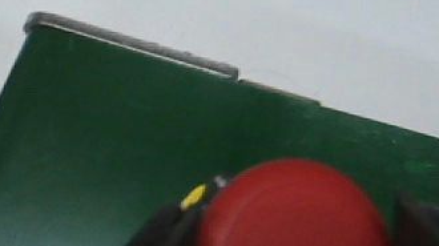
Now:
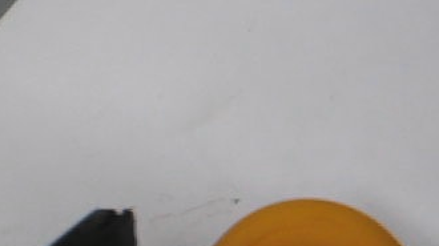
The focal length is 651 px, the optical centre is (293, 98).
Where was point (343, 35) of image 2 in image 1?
out of view
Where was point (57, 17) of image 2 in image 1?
out of view
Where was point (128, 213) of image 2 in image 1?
on the gripper
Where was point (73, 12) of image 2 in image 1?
out of view
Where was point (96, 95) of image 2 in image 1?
out of view
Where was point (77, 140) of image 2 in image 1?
out of view
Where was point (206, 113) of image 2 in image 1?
out of view
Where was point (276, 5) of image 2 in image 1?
out of view
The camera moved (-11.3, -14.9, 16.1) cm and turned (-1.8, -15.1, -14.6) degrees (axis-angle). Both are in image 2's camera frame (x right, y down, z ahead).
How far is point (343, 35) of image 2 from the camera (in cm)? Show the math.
In image 1: out of view, so can't triangulate
Depth ≈ 20.1 cm
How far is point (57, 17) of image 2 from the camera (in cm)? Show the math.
In image 1: out of view, so can't triangulate
Depth ≈ 20.0 cm
